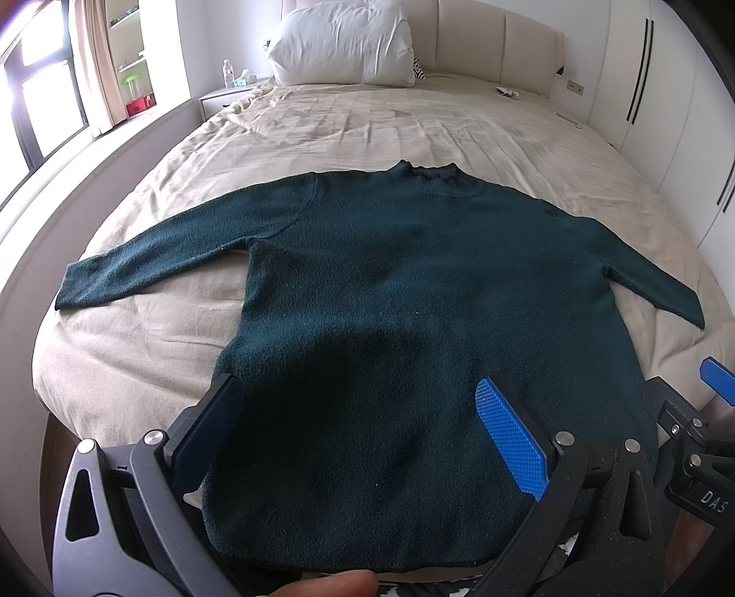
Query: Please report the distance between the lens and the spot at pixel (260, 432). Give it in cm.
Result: 21.1
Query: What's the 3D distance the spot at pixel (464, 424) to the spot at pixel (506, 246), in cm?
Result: 25.9
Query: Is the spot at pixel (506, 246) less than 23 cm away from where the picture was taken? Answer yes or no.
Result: No
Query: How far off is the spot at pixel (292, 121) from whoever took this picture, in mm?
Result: 657
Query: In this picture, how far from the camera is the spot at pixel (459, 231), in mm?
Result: 380
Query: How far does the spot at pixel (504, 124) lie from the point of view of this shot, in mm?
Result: 753
